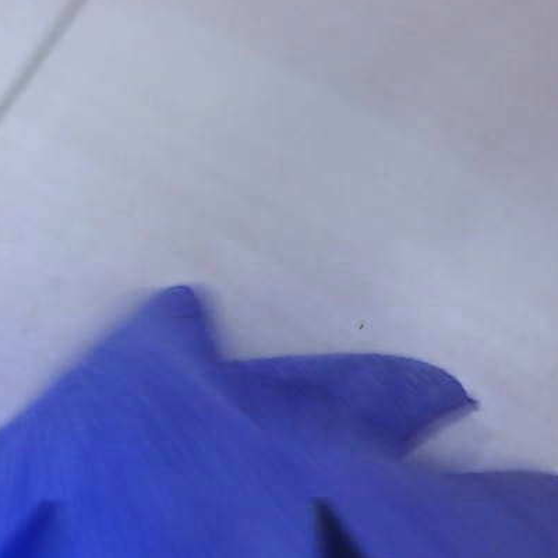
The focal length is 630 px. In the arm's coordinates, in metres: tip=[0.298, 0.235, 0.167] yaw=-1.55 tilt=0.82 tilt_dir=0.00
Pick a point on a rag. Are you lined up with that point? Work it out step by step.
Rag: pixel (253, 487)
Going straight down, the gripper lands at: (214, 467)
Gap right in the picture ≈ 0.013 m
Gap up in the picture ≈ -0.006 m
Picture right, in the arm's axes = (cos(yaw), sin(yaw)) = (cos(-1.55), sin(-1.55)) = (0.021, -1.000)
Picture up, in the arm's axes = (-sin(yaw), cos(yaw)) = (1.000, 0.021)
Move = gap right × picture right + gap up × picture up = 0.013 × (0.021, -1.000) + (-0.006) × (1.000, 0.021) = (-0.006, -0.013) m
Goal = tip + move = (0.298, 0.235) + (-0.006, -0.013) = (0.292, 0.222) m
Length of the move = √((-0.006)² + (-0.013)²) = 0.014 m
Lined up (within 0.02 m)? 0.014 < 0.02, so yes
